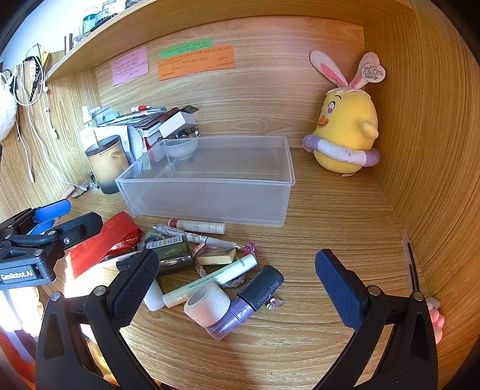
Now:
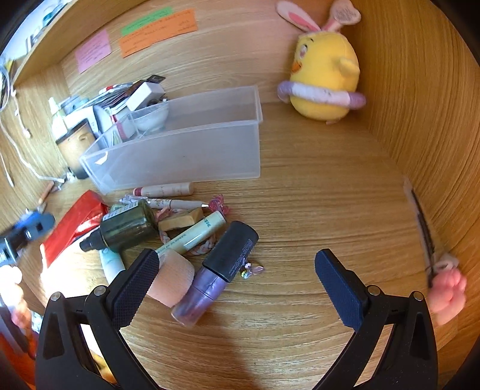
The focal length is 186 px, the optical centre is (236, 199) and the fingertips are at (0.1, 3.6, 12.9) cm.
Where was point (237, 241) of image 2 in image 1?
[267, 280]
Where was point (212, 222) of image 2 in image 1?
[247, 263]
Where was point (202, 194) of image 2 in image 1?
[234, 235]
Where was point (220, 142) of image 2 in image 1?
[257, 195]
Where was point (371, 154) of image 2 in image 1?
[378, 208]
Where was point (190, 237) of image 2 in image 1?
[227, 274]
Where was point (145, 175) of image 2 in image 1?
[178, 208]
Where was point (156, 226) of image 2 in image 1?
[194, 260]
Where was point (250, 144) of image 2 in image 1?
[280, 200]
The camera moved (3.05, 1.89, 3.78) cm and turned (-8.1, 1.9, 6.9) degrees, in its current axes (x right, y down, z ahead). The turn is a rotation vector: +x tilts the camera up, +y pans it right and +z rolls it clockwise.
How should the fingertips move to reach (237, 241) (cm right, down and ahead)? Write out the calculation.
Same point in image 1: (267, 280)
Lens distortion: too large to triangulate
Depth: about 13.3 cm
Right of the camera = (x - centre x) * depth / focal length = (237 - 236) * 13.3 / 186 = 0.1 cm
Down from the camera = (y - centre y) * depth / focal length = (241 - 199) * 13.3 / 186 = 3.0 cm
From the fingertips = (right, down, depth) - fingertips = (0.1, 3.0, 13.3) - (0.1, 3.6, 12.9) = (0.0, -0.6, 0.4) cm
Is that point where the fingertips would close? maybe
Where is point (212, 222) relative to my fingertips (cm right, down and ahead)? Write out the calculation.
Same point in image 1: (247, 263)
Lens distortion: small
Without the rotation = (247, 263) rotated by (8.1, -1.9, -6.9) degrees = (246, 233)
Parallax in x = 246 - 212 = 34 px
Pixels from centre = 246 - 236 = 10 px
Depth = (focal length * move right - pixels from centre * move ahead) / parallax = (186 * 3.05 - 10 * 3.78) / 34 = (567.3 - 37.8) / 34 = 529.5 / 34 = 15.6 cm
Right of the camera = (x - centre x) * depth / focal length = (212 - 236) * 15.6 / 186 = -2.0 cm
Down from the camera = (y - centre y) * depth / focal length = (222 - 199) * 15.6 / 186 = 1.9 cm
From the fingertips = (right, down, depth) - fingertips = (-2.0, 1.9, 15.6) - (0.1, 3.6, 12.9) = (-2.1, -1.7, 2.7) cm
Is that point where the fingertips would close? no
